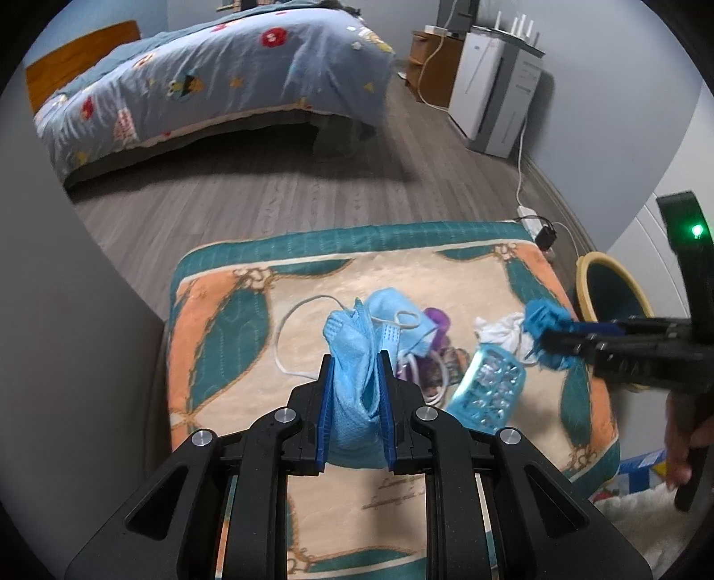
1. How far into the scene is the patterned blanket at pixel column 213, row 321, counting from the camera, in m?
Looks like 0.260 meters.
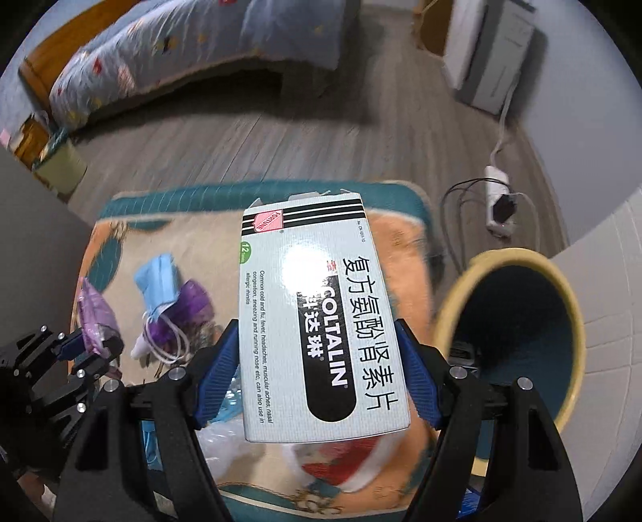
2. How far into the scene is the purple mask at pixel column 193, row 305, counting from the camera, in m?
Looks like 0.230 meters.
